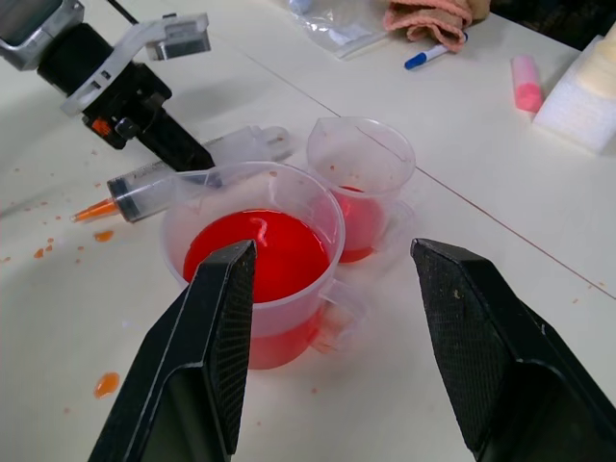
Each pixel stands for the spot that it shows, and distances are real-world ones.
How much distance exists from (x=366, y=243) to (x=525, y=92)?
0.318 m

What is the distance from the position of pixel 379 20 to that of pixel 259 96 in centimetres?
24.3

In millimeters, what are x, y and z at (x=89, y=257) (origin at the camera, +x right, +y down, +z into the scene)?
(-167, 22, 296)

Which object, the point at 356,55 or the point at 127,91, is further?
the point at 356,55

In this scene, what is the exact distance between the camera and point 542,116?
0.425 metres

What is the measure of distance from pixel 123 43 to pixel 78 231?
0.152 m

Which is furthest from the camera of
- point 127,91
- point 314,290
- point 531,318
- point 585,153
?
point 585,153

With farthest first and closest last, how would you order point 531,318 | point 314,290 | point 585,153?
point 585,153 → point 314,290 → point 531,318

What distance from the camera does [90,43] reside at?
0.245 m

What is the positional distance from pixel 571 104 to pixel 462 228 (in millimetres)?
206

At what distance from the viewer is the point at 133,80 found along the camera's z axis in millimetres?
264

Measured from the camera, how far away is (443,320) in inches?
3.28

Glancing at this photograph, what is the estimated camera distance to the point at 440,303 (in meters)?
0.085

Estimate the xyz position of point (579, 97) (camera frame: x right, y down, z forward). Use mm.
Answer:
(286, -137, 392)

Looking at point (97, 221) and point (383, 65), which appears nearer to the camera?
point (97, 221)

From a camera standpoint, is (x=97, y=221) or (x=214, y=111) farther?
(x=214, y=111)

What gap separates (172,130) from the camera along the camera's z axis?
0.293 meters

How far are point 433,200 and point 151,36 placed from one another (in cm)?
26.4

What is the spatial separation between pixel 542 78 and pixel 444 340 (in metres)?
0.544

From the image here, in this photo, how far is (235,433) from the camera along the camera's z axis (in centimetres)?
7.4

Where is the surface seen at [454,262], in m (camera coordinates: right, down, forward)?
(0.031, 0.007, 0.078)

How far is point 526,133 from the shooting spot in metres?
0.426

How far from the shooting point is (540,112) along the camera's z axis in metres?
0.426
